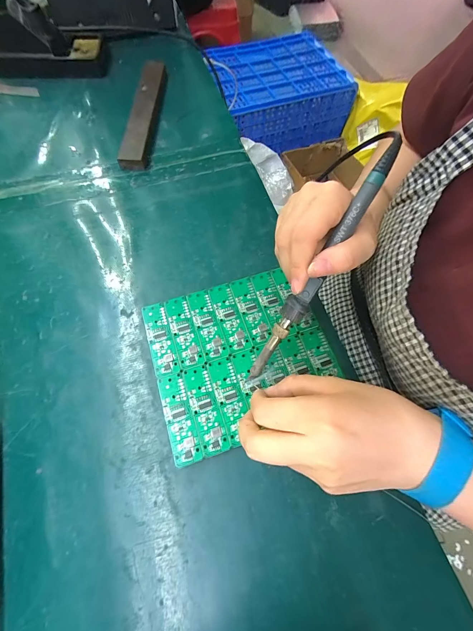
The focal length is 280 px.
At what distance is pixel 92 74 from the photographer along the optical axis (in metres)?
0.401

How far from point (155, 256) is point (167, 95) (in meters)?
0.273

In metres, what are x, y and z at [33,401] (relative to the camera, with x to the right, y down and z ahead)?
(-0.170, 0.071, 0.238)

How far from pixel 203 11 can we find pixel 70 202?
1256mm

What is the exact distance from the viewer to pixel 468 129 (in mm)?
176

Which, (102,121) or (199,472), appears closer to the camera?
(199,472)

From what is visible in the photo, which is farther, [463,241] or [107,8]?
[107,8]

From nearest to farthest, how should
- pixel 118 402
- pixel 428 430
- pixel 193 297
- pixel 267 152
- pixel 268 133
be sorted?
1. pixel 428 430
2. pixel 118 402
3. pixel 193 297
4. pixel 267 152
5. pixel 268 133

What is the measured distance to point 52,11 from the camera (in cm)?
39.1

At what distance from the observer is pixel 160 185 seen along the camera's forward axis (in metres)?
0.332

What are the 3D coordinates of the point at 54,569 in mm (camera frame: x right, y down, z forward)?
(-123, 171, 198)

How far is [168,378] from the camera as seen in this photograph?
238 mm

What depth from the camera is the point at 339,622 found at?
0.192 metres

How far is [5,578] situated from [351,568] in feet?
0.770

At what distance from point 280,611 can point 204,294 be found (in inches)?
9.23

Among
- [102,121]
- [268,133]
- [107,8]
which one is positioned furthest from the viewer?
[268,133]

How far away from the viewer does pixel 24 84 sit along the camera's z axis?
396 millimetres

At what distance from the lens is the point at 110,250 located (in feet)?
0.973

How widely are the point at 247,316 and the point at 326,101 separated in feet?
3.568

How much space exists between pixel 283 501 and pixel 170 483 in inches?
3.39

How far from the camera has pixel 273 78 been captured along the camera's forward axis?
975 mm

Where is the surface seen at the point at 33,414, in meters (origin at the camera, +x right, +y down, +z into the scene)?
(-0.167, 0.081, 0.234)

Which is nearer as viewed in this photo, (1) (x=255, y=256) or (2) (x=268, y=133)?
(1) (x=255, y=256)
